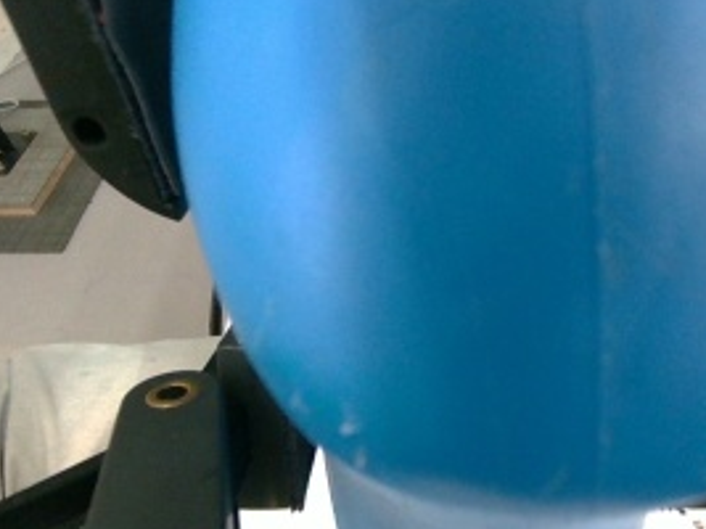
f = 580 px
> Of the two, point 56,503 and point 141,236, which is closest to the camera?
point 56,503
> how far away is point 146,284 from the camera in this shot
Answer in centimeters. Leave out the unit.
127.0
> How far do you reckon point 25,223 is from point 556,297? Answer in centimeters. Leave out the unit.
159.5
> Along the viewing direction, how far away is point 191,469? Answer in centimeters. Leave out the unit.
6.4
